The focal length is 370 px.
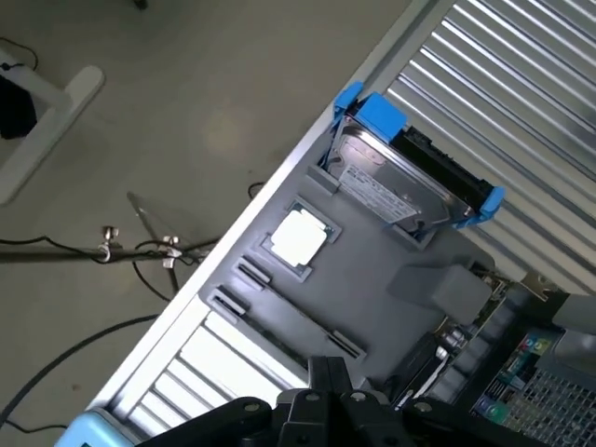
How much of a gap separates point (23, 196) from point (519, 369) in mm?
1486

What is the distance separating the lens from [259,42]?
4.280ft

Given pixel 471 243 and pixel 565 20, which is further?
pixel 565 20

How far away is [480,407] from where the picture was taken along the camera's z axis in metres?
0.33

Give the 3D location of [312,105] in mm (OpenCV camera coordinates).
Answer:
(53, -424, 1272)

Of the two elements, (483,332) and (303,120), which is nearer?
(483,332)

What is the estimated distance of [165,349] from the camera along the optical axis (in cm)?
35.8

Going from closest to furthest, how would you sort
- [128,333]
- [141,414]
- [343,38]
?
[141,414], [128,333], [343,38]

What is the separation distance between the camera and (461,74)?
38.5 cm

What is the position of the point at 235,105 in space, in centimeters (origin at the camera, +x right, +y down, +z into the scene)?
(-21.7, -42.6, 127.7)

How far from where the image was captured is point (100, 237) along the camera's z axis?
1222 millimetres

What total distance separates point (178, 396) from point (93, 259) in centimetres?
22.3

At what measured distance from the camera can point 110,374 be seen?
1.17 metres

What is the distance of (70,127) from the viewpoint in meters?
1.27

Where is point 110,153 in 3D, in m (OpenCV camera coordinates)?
(-0.645, -0.258, 1.256)

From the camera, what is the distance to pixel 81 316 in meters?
1.19

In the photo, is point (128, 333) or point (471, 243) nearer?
point (471, 243)

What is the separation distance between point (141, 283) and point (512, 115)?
1143 mm

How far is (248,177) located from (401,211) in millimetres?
1003

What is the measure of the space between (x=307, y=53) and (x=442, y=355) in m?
1.25

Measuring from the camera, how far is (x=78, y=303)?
119.9 cm

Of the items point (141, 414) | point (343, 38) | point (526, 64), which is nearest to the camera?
point (141, 414)

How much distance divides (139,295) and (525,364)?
1138mm
